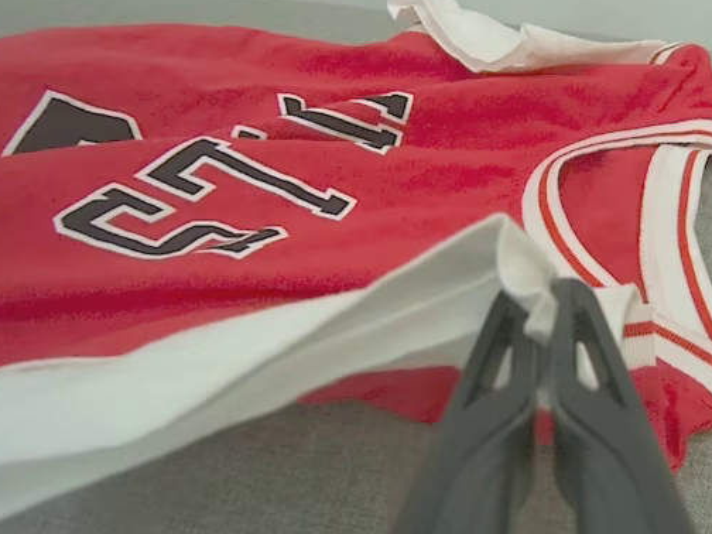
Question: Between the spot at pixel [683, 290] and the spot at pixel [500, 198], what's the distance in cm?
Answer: 7.8 cm

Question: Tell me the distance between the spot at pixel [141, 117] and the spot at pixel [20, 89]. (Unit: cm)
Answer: 4.2 cm

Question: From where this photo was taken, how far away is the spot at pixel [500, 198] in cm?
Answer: 25.7 cm

